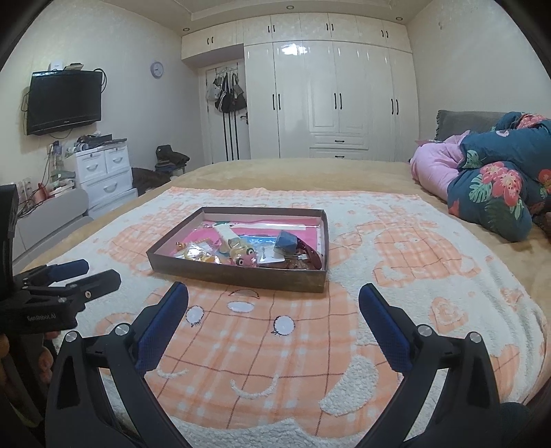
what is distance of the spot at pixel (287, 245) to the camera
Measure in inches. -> around 12.4 in
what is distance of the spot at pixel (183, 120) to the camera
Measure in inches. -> around 105.8 in
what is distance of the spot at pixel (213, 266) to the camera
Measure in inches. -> around 11.7 in
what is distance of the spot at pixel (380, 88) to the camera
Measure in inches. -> around 82.6 in
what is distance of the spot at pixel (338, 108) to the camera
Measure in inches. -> around 92.5 in
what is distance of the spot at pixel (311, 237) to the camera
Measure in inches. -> around 17.0 in
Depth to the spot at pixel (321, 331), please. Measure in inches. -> around 8.4 in
